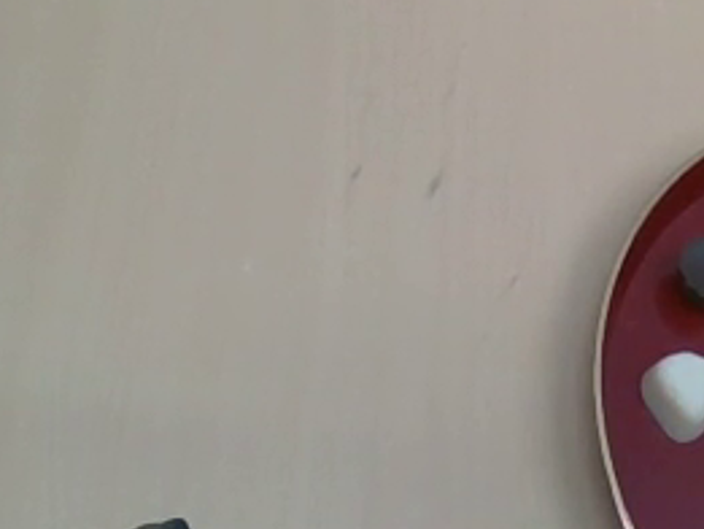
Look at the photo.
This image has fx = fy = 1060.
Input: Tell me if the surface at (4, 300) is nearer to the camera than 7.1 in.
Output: no
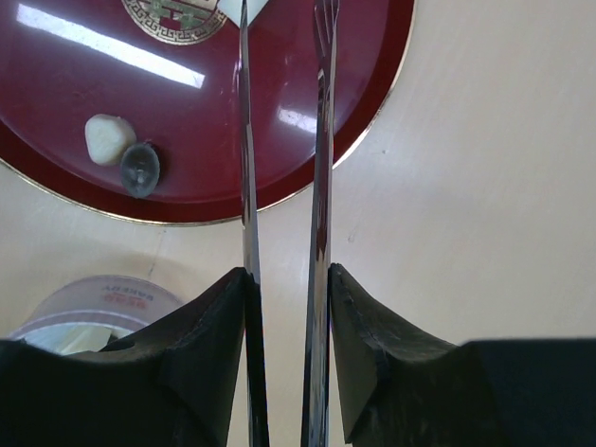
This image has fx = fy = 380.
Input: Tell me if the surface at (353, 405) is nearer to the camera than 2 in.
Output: no
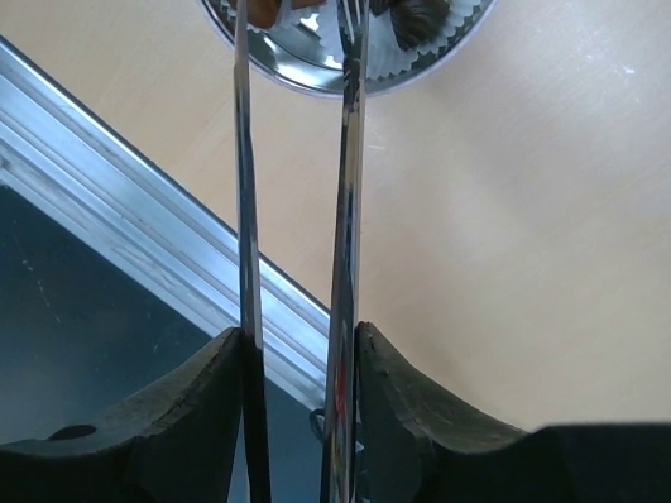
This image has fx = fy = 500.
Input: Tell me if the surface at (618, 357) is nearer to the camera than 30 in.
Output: yes
